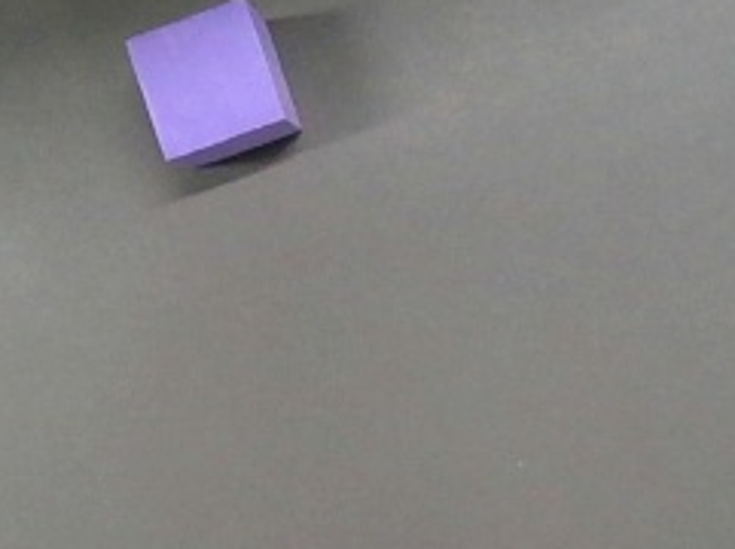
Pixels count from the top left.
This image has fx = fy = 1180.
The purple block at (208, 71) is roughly 6.7 cm across.
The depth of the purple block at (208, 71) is 55.9 cm.
